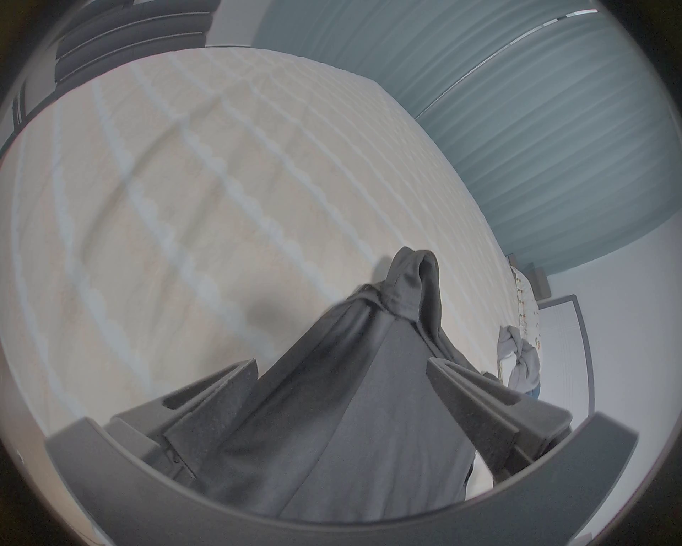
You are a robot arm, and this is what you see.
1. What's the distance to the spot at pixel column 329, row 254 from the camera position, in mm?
184 mm.
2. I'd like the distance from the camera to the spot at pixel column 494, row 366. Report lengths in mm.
I'd say 366 mm.
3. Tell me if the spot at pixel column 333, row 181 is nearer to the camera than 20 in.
Yes.
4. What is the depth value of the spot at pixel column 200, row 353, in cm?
It's roughly 10.2 cm from the lens.
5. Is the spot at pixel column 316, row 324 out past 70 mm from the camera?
Yes.
